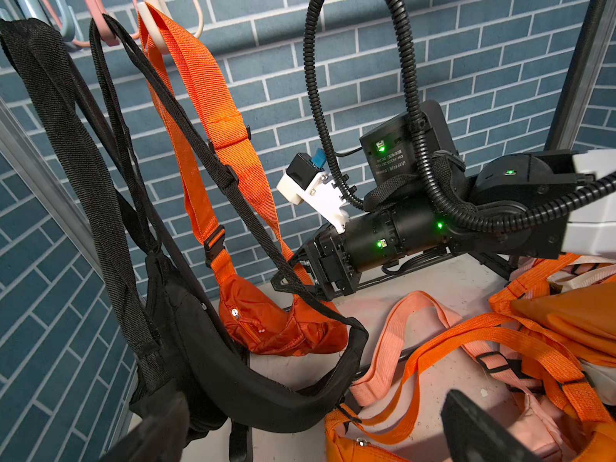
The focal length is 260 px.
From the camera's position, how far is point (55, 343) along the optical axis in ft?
1.427

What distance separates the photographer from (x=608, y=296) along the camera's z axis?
30.8 cm

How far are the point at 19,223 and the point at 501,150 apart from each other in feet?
3.469

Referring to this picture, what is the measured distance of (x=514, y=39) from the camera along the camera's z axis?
1.919 feet

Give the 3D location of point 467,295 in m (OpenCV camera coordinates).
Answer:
(0.321, 0.124, 0.505)

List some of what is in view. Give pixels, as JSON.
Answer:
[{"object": "black strap", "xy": [189, 130]}]

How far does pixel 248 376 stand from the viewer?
0.247 m

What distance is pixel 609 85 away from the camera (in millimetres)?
603

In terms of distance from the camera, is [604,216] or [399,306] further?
[399,306]

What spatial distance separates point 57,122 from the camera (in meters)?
0.205

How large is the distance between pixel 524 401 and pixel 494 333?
90 mm

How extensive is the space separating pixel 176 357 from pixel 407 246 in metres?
0.251

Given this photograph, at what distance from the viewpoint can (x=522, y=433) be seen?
10.66 inches

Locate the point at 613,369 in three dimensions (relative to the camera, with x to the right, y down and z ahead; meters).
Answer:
(0.344, 0.145, 0.272)

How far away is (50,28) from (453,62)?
65.9 centimetres

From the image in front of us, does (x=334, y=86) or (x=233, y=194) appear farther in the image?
(x=334, y=86)

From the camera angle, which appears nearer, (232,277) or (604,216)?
(604,216)

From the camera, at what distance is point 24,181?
0.447m
